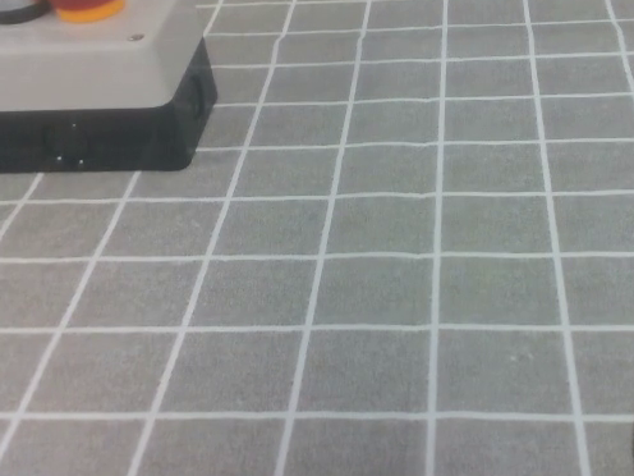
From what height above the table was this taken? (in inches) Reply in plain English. The lens's height over the table is 8.6 in.
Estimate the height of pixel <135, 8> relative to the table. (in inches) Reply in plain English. Measured up from the table, pixel <135, 8> is at 2.6 in.
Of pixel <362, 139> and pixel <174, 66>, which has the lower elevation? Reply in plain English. Of pixel <362, 139> and pixel <174, 66>, pixel <362, 139> is lower.
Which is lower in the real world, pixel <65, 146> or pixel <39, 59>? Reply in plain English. The one that's lower is pixel <65, 146>.
